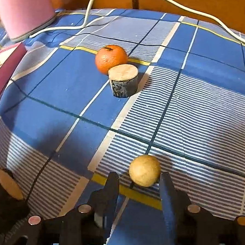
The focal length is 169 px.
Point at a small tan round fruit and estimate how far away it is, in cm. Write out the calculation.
Location: (144, 170)
Edges: (140, 186), (148, 154)
Apparent size = √((148 - 140)² + (186 - 154)²) = 33 px
Actual size ≈ 2.3 cm
Distance = focal length · actual size / apparent size = 169 · 2.3 / 33 = 11.8 cm
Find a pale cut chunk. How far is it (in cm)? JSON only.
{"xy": [123, 80], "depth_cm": 15.5}
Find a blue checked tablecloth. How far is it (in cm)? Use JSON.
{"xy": [224, 118], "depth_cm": 15.5}
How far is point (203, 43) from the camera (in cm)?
23.0
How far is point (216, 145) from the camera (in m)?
0.141
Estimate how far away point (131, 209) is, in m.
0.114
